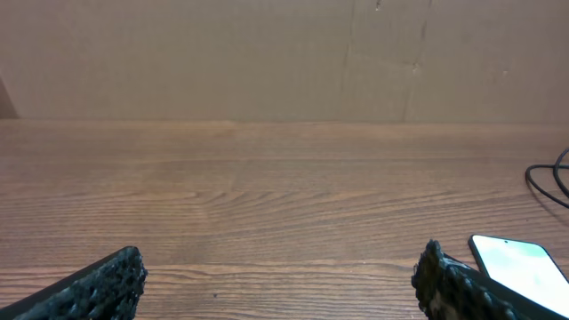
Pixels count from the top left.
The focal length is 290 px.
Operator: In which direction and by how much should the end effector translate sideways to align with the phone located at x=516, y=262?
Robot: 24.5 centimeters right.
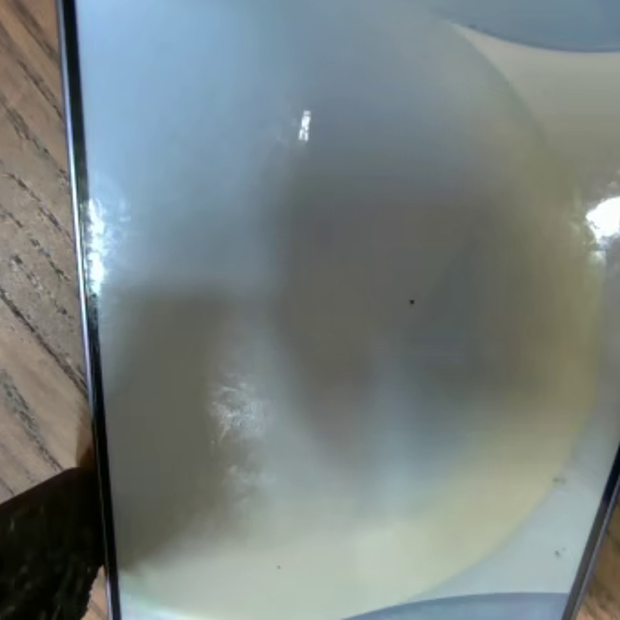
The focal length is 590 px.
Operator: In which direction and by how much should the end effector translate sideways to align with the phone located at x=402, y=150?
Robot: 0.2 centimeters right.
